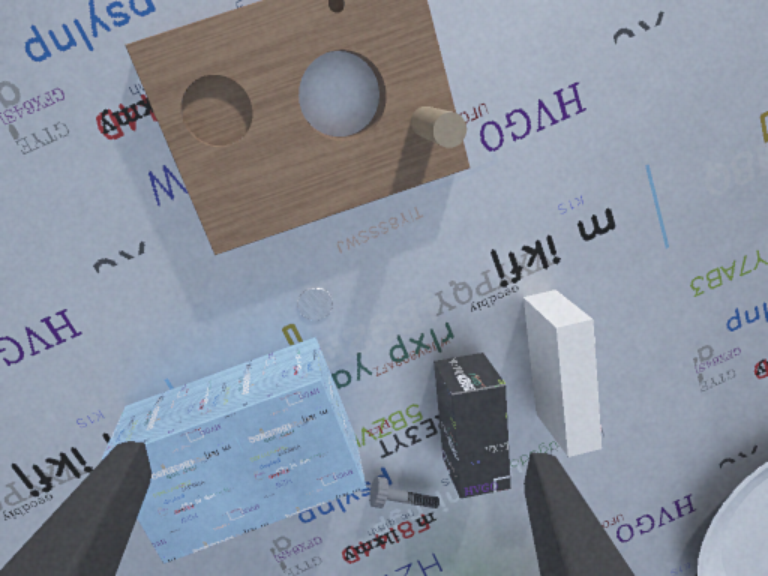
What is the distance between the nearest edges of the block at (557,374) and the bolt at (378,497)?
8.5 centimeters
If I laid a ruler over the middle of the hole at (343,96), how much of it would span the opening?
4.4 centimeters
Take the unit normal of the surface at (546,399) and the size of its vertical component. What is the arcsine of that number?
0°
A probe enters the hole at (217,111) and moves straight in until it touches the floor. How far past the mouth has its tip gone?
0.6 centimeters
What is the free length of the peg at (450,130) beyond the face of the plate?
5.1 centimeters
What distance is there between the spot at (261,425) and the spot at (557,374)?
16.8 centimeters
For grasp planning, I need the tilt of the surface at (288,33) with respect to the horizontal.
0°
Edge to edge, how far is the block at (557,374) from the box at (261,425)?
12.1 centimeters
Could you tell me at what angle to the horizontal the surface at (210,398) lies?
90°
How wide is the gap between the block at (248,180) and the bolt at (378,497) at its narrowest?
17.8 centimeters
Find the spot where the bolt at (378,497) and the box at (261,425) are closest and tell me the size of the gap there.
3.1 centimeters
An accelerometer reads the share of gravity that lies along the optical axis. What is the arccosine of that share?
21°
